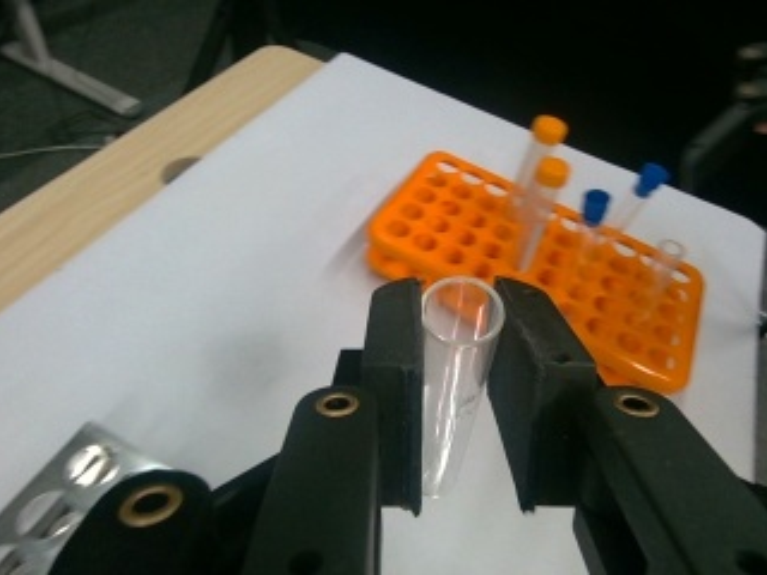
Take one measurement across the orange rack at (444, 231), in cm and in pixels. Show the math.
Actual size ≈ 24.1 cm
Edge pixels: (389, 200), (694, 345)
Size in the image = √((694 - 389)² + (345 - 200)²) = 338 px
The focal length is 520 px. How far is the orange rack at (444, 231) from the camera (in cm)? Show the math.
Depth = focal length × actual size / size in the image = 520 × 24.1 / 338 = 37.1 cm
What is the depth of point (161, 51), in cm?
169.8
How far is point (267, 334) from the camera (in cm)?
36.6
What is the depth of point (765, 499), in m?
0.064
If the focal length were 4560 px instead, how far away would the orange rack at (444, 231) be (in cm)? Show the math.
Depth = focal length × actual size / size in the image = 4560 × 24.1 / 338 = 325.1 cm
